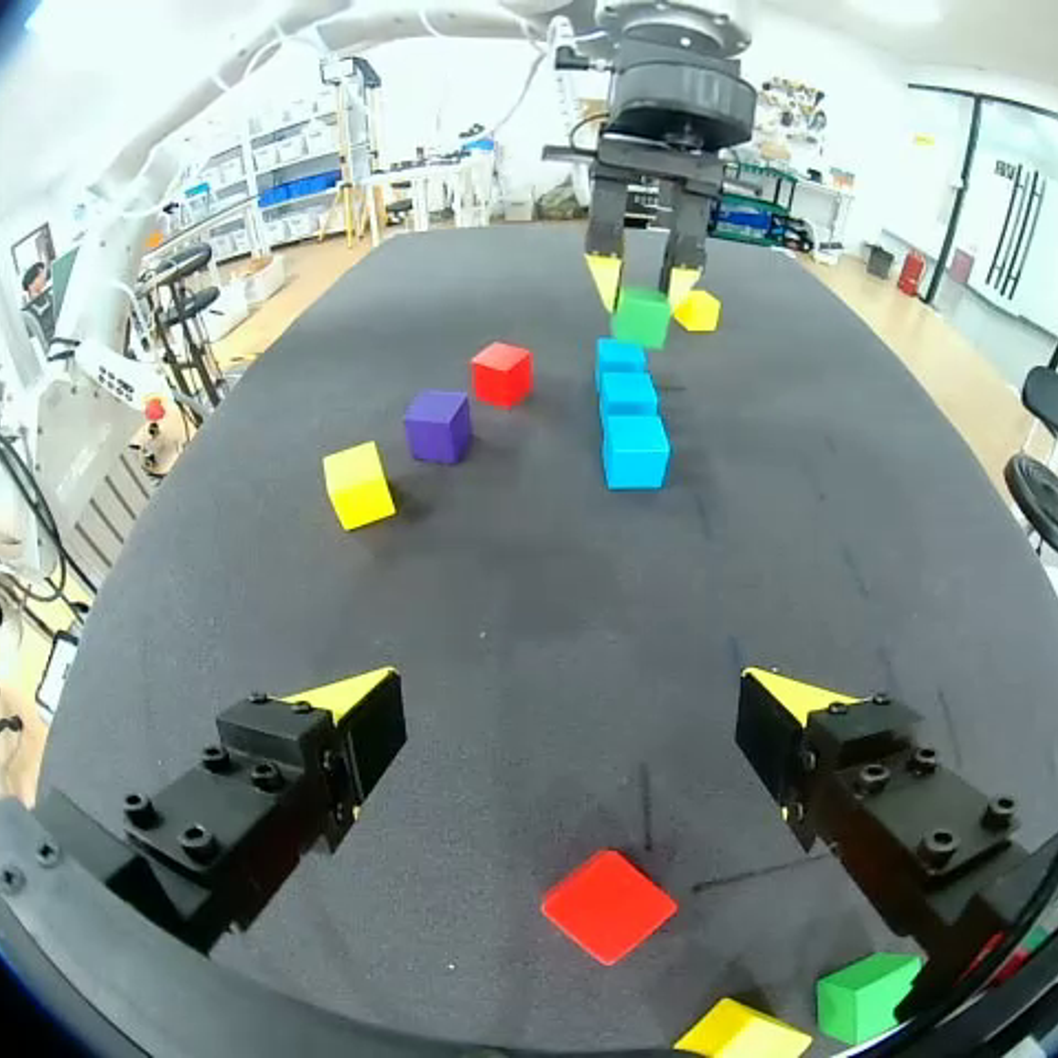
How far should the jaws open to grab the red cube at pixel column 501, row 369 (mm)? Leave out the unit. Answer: 38
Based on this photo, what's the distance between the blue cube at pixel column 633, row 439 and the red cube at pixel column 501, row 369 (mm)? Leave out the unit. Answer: 102
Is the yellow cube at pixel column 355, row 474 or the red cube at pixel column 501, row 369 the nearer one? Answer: yellow cube
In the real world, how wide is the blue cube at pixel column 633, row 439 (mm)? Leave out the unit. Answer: 33
